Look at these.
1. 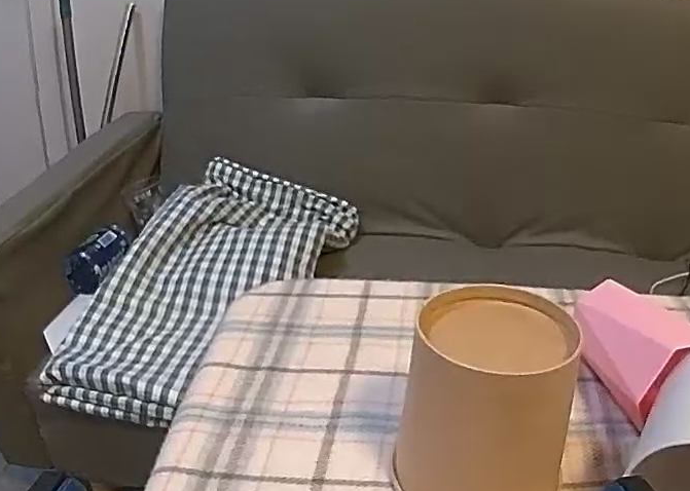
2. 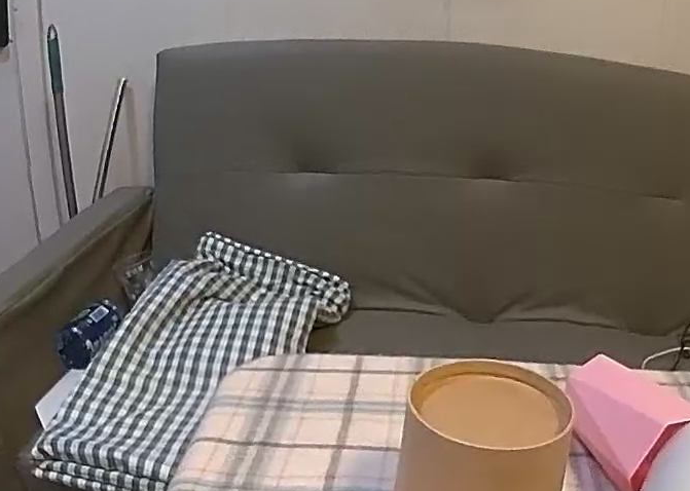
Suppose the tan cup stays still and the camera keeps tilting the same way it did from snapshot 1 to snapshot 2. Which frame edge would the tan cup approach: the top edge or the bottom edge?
the bottom edge
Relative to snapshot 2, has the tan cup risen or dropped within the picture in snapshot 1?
risen
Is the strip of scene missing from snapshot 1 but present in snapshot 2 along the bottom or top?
top
